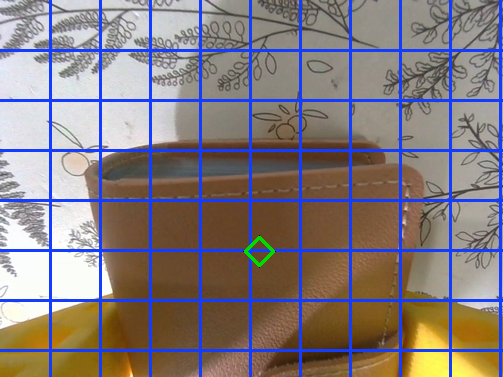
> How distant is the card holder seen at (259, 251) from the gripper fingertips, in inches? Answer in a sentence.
The card holder seen at (259, 251) is 1.7 inches away.
